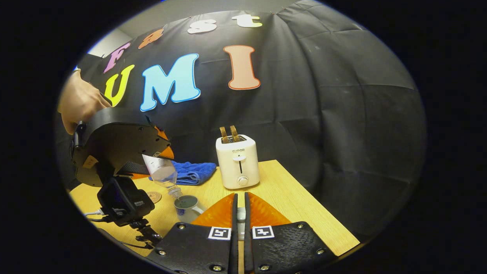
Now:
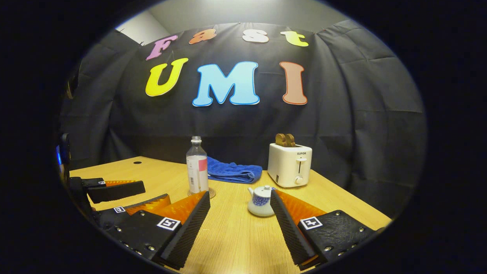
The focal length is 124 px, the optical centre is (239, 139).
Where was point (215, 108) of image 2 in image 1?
[160, 110]
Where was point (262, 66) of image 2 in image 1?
[204, 55]
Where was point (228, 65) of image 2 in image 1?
[170, 62]
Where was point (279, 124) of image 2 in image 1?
[229, 114]
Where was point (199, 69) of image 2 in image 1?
[143, 73]
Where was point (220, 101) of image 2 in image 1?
[163, 102]
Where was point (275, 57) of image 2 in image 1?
[220, 43]
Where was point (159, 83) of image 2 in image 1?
[112, 95]
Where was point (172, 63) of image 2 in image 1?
[122, 72]
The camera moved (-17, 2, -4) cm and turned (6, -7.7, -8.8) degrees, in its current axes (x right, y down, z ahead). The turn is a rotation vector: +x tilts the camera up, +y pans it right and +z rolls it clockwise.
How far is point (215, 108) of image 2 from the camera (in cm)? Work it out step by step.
In image 1: (160, 110)
Lens distortion: too large to triangulate
Depth by eye ≈ 61.1 cm
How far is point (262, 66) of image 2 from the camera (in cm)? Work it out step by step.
In image 1: (204, 55)
Lens distortion: too large to triangulate
Depth by eye ≈ 59.1 cm
